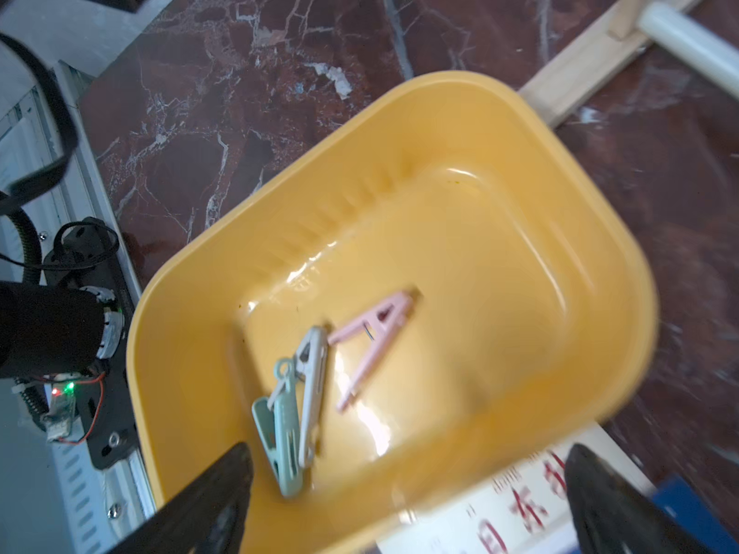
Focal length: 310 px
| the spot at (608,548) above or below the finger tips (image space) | below |
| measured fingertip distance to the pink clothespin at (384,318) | 11.2cm |
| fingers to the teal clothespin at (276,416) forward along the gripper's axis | 7.6cm |
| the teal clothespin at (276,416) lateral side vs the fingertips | left |
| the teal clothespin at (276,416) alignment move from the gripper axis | 8.3cm left and 7.2cm down |
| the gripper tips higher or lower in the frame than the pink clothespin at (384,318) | lower |
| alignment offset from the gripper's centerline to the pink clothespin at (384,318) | 1.6cm left and 2.4cm down |
